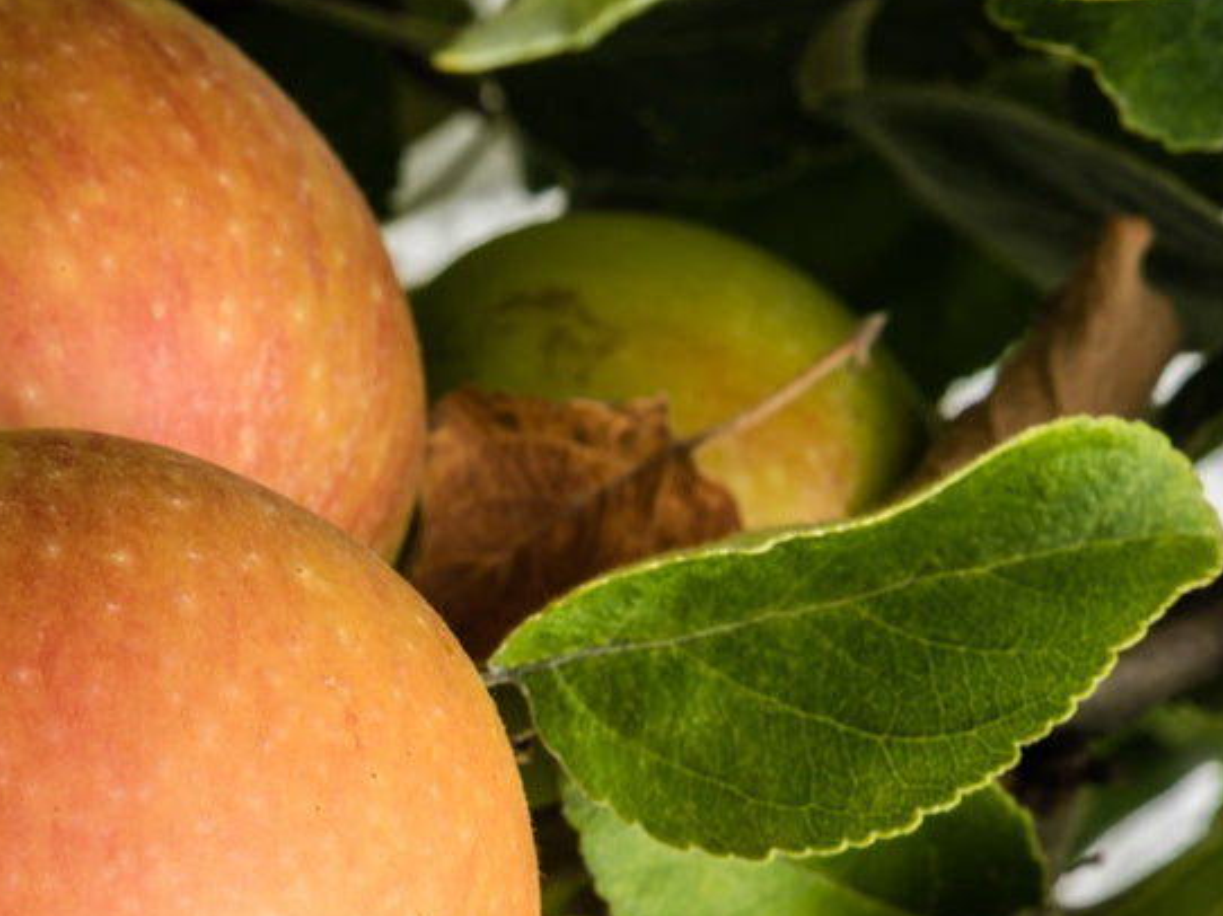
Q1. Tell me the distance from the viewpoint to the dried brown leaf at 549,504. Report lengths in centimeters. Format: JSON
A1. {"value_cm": 33.3}

